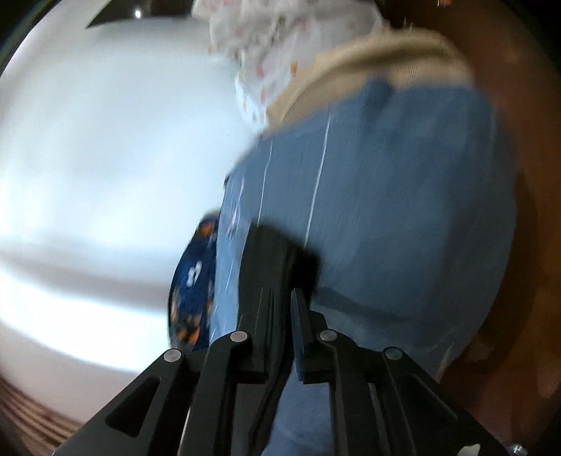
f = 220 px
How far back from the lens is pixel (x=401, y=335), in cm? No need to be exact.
The range from the camera to pixel (x=401, y=335) is 8 centimetres.

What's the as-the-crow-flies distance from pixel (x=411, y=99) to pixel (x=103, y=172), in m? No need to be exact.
The actual distance between pixel (x=411, y=99) and pixel (x=103, y=172) is close to 0.89 metres.

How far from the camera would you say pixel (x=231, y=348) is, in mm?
In camera coordinates, pixel (x=231, y=348) has a depth of 72 millimetres.

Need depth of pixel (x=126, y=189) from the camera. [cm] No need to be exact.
The estimated depth of pixel (x=126, y=189) from the camera is 62 centimetres.

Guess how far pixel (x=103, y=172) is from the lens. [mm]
The z-distance from the camera to pixel (x=103, y=172) is 568 millimetres.

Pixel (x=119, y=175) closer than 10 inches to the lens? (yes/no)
no

